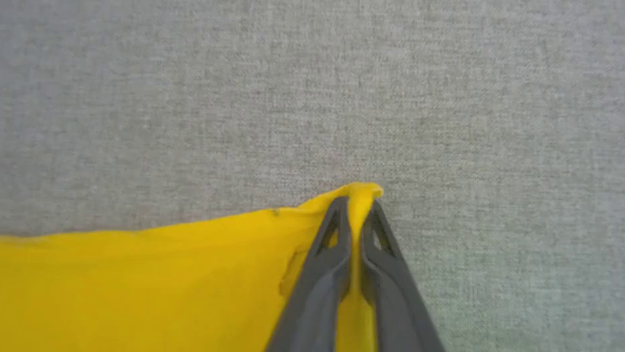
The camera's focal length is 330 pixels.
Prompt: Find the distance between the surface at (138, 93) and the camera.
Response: Maybe 108 millimetres.

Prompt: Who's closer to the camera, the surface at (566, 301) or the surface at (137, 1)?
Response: The surface at (566, 301) sits closer.

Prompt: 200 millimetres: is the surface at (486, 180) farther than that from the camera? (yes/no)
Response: no

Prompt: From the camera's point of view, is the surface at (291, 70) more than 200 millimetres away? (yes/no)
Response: no

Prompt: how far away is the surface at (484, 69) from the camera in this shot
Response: I'd say 97 millimetres.

